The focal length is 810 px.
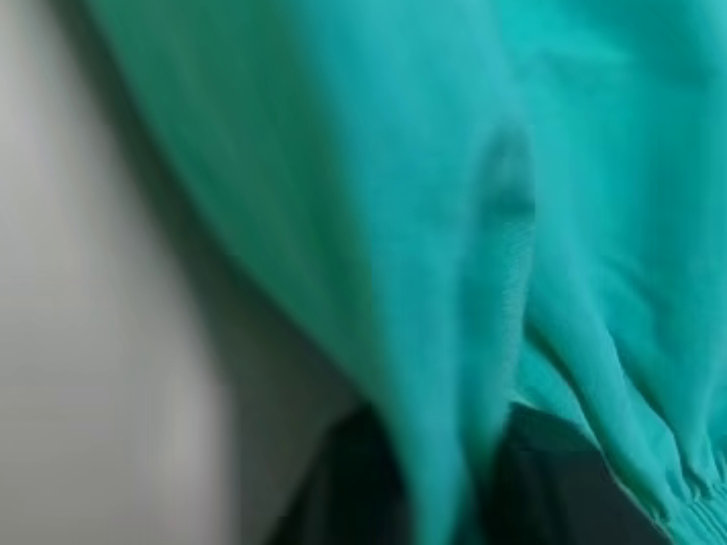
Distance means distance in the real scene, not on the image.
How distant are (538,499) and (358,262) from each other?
2.6cm

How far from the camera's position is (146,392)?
0.08 meters

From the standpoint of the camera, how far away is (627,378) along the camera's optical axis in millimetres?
110

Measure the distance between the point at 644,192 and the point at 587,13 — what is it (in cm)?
2.5

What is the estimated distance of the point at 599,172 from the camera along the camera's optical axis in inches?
4.39

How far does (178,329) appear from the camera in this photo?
8.7 cm

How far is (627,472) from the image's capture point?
104 mm

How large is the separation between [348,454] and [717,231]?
69 mm

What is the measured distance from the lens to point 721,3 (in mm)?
114

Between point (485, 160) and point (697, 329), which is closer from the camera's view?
point (485, 160)

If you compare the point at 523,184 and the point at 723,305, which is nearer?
the point at 523,184

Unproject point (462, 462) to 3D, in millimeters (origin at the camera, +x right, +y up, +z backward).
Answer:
(9, -18, -76)

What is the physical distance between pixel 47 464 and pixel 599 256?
74 millimetres

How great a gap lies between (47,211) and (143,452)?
0.086ft

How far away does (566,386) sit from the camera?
0.329 feet

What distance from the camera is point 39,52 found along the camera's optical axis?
0.272ft

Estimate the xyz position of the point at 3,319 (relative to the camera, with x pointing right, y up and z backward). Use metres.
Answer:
(-0.035, -0.005, -0.077)

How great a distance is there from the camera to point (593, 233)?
110 millimetres

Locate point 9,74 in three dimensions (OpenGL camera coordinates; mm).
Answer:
(-35, 19, -81)

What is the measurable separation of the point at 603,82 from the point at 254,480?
2.78 inches

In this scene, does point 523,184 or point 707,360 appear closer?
point 523,184
